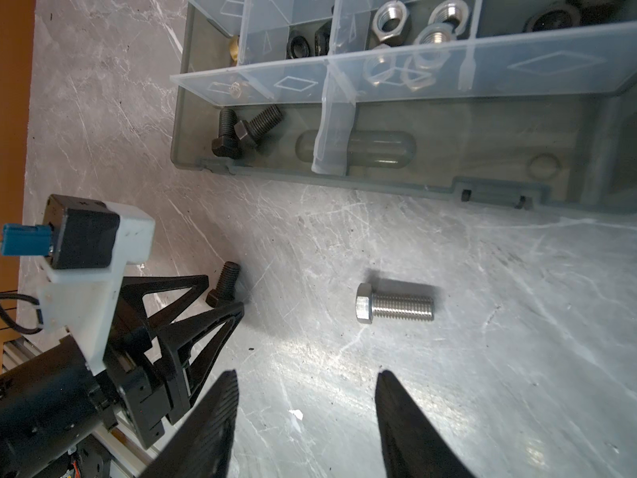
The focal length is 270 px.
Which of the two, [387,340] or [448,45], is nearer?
[448,45]

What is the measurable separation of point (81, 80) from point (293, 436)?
1.793 ft

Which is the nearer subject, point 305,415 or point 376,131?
point 376,131

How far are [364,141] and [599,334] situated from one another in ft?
0.57

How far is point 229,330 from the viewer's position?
0.753 ft

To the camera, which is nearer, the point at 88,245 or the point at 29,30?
the point at 88,245

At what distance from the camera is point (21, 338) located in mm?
539

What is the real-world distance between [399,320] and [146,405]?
17.3cm

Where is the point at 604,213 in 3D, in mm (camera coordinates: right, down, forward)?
(121, -10, 119)

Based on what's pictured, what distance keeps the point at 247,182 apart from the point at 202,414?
21.2 cm

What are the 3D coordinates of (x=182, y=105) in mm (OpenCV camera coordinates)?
(-121, -110, 228)

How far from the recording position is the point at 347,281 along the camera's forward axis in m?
0.21

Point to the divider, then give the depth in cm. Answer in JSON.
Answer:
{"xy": [470, 62], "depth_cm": 13.7}

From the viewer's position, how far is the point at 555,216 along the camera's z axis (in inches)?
6.33

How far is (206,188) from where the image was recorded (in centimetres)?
28.0

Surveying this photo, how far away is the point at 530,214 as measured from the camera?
0.17 meters

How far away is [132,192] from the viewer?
337 mm

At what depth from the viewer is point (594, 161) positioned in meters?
0.15
